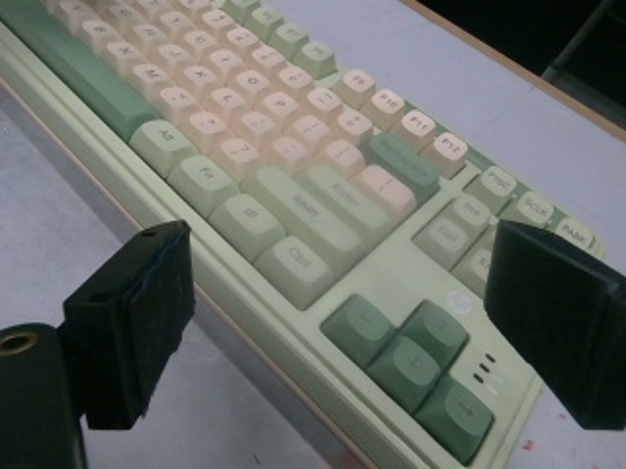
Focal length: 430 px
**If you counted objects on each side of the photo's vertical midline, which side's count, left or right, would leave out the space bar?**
right

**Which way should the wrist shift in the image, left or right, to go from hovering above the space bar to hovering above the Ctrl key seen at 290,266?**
right

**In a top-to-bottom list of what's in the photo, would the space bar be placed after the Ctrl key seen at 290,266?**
no

